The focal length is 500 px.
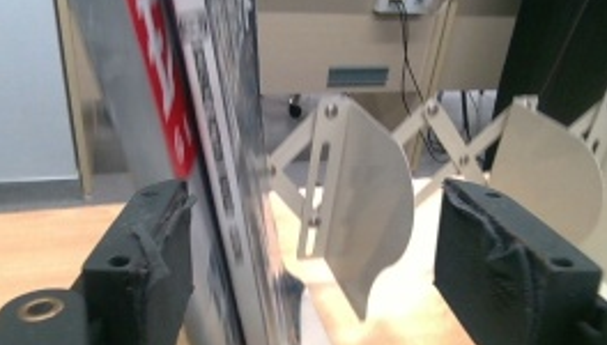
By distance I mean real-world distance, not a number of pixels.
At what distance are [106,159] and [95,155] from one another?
0.199 feet

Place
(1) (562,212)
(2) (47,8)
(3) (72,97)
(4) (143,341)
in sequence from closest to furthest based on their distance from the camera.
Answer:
(4) (143,341)
(1) (562,212)
(2) (47,8)
(3) (72,97)

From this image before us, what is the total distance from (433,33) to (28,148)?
134.4cm

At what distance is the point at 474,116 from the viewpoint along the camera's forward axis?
2.23m

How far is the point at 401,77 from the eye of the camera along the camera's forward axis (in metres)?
1.76

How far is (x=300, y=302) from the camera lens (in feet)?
1.25

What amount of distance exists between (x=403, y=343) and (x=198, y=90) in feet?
0.99

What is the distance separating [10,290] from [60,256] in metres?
0.05

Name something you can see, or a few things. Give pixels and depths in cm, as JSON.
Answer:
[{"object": "magazines", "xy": [219, 143], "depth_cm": 11.8}]

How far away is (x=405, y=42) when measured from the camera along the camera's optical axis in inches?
67.05

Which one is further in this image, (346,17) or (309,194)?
(346,17)

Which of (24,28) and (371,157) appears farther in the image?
(24,28)

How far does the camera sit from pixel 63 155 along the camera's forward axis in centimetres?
149.4

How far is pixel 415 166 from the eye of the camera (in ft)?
6.55

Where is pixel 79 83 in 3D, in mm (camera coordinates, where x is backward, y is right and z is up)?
(-1412, -654, 258)

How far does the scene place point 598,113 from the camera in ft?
1.38

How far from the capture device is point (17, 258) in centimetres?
38.9

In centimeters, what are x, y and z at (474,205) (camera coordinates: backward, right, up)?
(-9.2, 3.0, -0.6)
